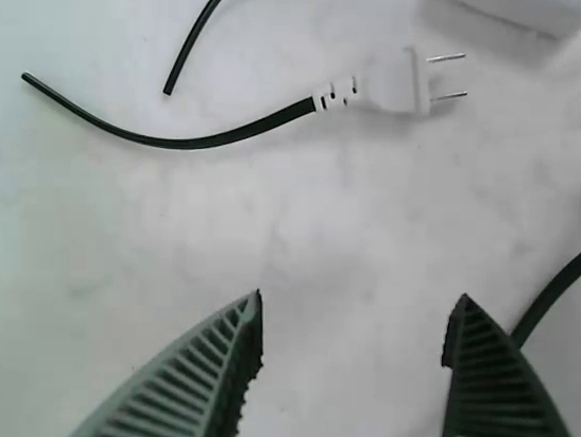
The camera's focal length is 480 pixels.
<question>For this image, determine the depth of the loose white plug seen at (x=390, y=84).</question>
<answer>Depth: 14.7 cm.</answer>
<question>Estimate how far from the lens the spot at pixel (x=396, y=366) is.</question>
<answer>It's roughly 15.0 cm from the lens.</answer>
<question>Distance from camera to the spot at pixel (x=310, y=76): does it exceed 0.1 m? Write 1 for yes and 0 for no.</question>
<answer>1</answer>
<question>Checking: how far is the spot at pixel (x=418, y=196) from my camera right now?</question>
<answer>Its depth is about 15.4 cm.</answer>
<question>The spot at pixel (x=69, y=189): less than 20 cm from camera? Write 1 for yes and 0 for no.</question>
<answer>1</answer>
